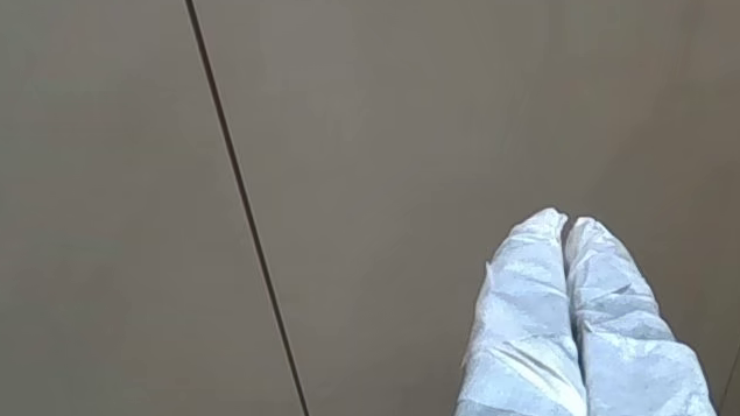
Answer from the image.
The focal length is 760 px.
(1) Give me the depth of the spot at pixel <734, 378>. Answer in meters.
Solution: 0.747 meters.
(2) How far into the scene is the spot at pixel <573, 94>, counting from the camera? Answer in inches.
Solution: 21.8 inches.
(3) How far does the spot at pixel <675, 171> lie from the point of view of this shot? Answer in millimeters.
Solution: 590 millimeters.
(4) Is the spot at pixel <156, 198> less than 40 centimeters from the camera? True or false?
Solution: False.
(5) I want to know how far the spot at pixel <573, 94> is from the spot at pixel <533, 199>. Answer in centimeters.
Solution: 9.9 centimeters.
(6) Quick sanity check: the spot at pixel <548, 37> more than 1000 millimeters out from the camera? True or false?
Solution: False.
